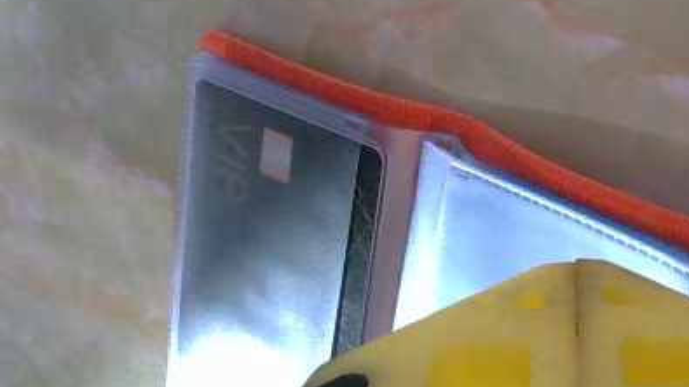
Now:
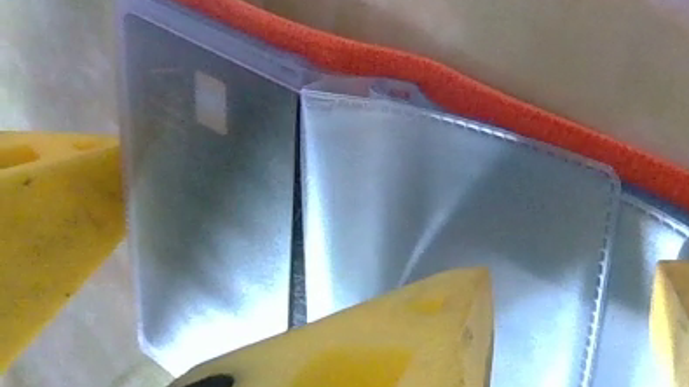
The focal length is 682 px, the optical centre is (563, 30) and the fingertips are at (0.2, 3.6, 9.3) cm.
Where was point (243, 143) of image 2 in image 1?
[304, 190]
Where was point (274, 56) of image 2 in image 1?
[340, 114]
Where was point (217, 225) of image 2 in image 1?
[267, 264]
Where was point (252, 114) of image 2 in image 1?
[316, 164]
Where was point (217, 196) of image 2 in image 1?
[270, 237]
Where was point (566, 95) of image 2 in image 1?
[588, 153]
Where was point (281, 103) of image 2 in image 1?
[347, 155]
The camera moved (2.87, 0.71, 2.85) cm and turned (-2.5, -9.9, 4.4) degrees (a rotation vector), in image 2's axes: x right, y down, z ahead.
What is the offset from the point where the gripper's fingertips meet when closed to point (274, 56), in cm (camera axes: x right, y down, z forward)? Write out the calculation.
Same point in image 1: (340, 114)
Lens distortion: small
Without the rotation = (340, 114) rotated by (2.5, 9.9, -4.4) degrees = (471, 93)
Shift in x = 471 - 274 = 197 px
Pixels from centre = 471 - 563 = -92 px
Depth = (focal length · move right - pixels from centre · move ahead) / shift = (682 · 2.87 - (-92) · 2.85) / 197 = (1957.34 - (-262.2)) / 197 = 2219.54 / 197 = 11.3 cm
Right of the camera = (x - centre x) · depth / focal length = (274 - 563) · 11.3 / 682 = -4.8 cm
Down from the camera = (y - centre y) · depth / focal length = (56 - 30) · 11.3 / 682 = 0.4 cm
From the fingertips = (right, down, depth) - fingertips = (-4.8, 0.4, 11.3) - (0.2, 3.6, 9.3) = (-5.0, -3.2, 2.0) cm
Is that point where the fingertips would close? no
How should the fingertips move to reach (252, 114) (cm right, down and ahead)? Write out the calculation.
Same point in image 1: (316, 164)
Lens distortion: small
Without the rotation = (316, 164) rotated by (2.5, 9.9, -4.4) degrees = (453, 141)
Shift in x = 453 - 252 = 201 px
Pixels from centre = 453 - 563 = -110 px
Depth = (focal length · move right - pixels from centre · move ahead) / shift = (682 · 2.87 - (-110) · 2.85) / 201 = (1957.34 - (-313.5)) / 201 = 2270.84 / 201 = 11.3 cm
Right of the camera = (x - centre x) · depth / focal length = (252 - 563) · 11.3 / 682 = -5.2 cm
Down from the camera = (y - centre y) · depth / focal length = (114 - 30) · 11.3 / 682 = 1.4 cm
From the fingertips = (right, down, depth) - fingertips = (-5.2, 1.4, 11.3) - (0.2, 3.6, 9.3) = (-5.4, -2.2, 2.0) cm
Is that point where the fingertips would close? no
